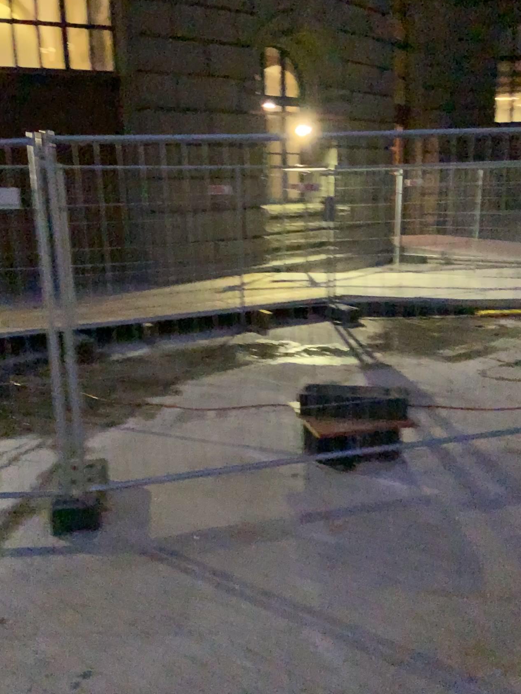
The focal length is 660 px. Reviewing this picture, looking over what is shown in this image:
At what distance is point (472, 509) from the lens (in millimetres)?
3463

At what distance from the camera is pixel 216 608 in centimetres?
267

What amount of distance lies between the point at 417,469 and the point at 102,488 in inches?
72.9

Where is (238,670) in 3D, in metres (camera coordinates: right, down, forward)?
(-0.08, 1.13, 2.31)

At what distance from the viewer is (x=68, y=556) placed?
10.2 feet

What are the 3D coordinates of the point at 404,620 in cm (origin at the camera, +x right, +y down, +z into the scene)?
(56, 106, 256)

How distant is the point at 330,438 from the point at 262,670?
184 cm

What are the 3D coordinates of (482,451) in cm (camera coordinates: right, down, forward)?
(141, 67, 422)

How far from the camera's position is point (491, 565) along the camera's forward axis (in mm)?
2958

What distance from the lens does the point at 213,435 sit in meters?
4.46

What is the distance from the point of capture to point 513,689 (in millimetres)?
2212

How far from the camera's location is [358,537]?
319 cm

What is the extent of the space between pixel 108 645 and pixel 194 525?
0.95 meters

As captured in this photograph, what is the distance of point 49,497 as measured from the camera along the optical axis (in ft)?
12.1

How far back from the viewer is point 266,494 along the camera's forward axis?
367cm

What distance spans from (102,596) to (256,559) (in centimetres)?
70

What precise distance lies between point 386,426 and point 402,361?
44 cm
